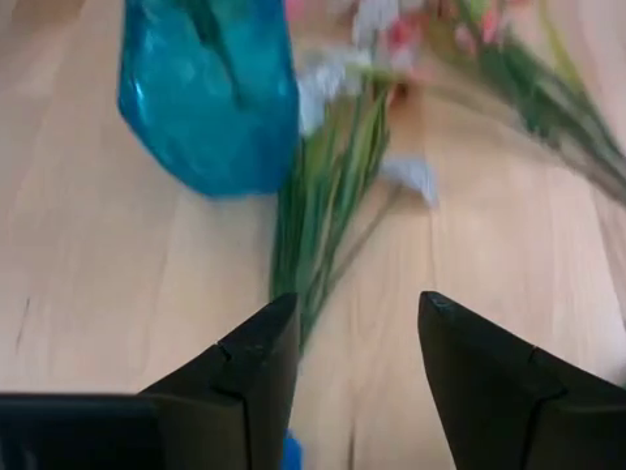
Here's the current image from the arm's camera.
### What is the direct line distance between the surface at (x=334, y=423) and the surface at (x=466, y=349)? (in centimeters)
13.5

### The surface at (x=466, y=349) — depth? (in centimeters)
7.6

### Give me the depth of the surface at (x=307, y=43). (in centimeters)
28.7

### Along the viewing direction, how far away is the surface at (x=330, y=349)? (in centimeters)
20.6

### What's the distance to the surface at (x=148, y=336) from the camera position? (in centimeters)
20.7

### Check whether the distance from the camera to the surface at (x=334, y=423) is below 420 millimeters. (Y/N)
Y

